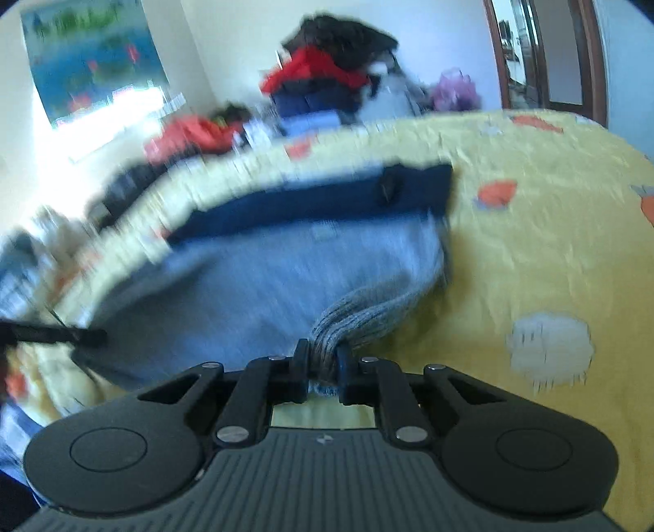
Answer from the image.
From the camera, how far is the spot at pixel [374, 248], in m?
0.306 m.
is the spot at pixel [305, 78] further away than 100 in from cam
Nope.
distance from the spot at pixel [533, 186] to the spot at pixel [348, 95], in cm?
169.2 cm.
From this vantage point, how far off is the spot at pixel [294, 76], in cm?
163.4 cm.
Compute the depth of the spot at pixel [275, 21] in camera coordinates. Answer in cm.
195.8 cm.
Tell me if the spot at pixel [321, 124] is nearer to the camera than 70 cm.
Nope.
